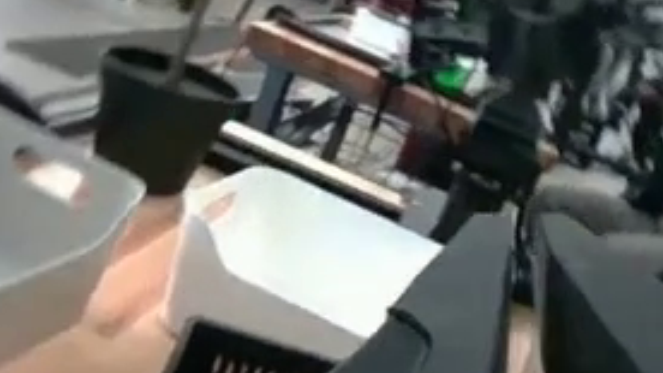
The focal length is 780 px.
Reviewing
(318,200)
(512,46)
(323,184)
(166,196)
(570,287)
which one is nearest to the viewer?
(570,287)

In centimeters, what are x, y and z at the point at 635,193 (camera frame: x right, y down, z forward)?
(28.9, 0.8, 70.9)

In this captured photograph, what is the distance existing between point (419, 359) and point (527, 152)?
706mm

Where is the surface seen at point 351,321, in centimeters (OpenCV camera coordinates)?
(1.8, 10.1, 60.5)

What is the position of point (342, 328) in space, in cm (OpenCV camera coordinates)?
(0.8, 8.2, 46.9)

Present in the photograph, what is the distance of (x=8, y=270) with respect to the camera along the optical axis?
1.714 feet

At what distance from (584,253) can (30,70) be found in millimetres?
3949

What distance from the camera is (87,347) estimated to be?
0.47 m

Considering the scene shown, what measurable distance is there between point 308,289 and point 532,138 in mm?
277

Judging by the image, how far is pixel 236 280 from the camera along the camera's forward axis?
1.581 ft

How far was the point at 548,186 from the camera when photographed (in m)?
0.73

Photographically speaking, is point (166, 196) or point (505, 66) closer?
point (505, 66)

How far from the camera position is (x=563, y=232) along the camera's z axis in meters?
0.09

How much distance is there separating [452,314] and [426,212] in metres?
0.76

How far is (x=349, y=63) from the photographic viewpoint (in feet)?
6.27

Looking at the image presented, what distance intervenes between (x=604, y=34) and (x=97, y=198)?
13.51 inches

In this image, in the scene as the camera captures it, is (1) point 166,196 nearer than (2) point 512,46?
No

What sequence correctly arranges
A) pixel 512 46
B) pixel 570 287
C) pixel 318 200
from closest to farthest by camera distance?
pixel 570 287, pixel 512 46, pixel 318 200

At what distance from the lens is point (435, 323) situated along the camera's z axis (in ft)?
0.24

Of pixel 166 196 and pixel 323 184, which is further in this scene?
pixel 323 184

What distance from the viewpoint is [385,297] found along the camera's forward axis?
23.53 inches

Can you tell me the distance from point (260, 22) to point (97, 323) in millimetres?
1552

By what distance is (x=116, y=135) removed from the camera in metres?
0.68
